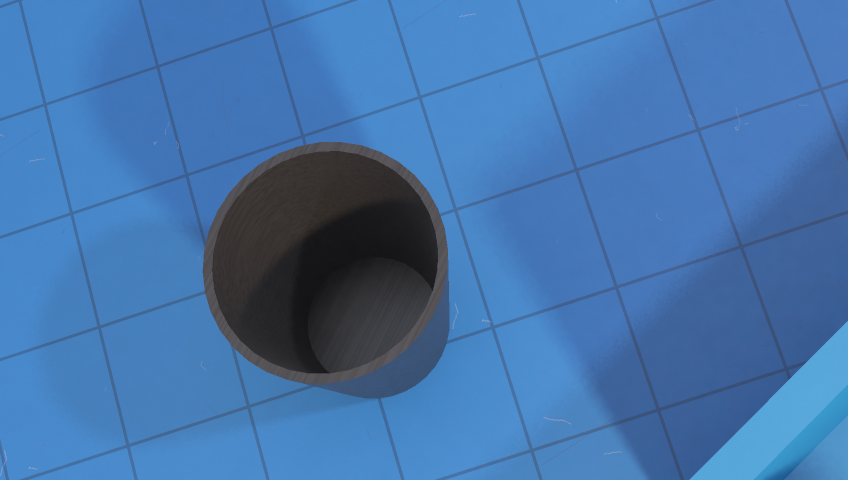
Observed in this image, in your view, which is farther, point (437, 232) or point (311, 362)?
point (311, 362)

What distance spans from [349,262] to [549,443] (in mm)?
96

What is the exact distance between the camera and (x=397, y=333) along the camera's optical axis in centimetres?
59.7

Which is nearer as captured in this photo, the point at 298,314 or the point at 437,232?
the point at 437,232

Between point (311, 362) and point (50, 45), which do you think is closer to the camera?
point (311, 362)

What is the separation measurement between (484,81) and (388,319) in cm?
9.5

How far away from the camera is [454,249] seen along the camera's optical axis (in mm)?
607

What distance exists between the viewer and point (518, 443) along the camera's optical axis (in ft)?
1.919

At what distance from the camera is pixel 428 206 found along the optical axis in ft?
1.696

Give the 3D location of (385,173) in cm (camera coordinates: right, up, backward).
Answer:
(-1.2, 2.1, -52.9)

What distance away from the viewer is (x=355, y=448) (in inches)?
23.34

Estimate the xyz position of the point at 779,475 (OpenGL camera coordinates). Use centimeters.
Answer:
(11.0, -7.3, -52.8)

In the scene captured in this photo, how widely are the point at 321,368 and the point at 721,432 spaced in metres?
0.139

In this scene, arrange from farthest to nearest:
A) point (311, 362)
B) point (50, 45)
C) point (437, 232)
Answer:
point (50, 45), point (311, 362), point (437, 232)

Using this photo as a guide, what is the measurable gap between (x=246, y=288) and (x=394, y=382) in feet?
0.188

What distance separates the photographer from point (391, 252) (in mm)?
598

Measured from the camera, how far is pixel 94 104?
642 millimetres

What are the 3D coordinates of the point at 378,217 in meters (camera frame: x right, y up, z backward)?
(-0.015, 0.008, -0.570)

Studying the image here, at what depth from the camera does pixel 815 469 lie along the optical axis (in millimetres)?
565

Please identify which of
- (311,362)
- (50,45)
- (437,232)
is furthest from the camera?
(50,45)

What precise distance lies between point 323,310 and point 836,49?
0.205 m

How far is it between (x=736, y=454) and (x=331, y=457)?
0.181 m

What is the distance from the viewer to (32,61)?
2.135 feet
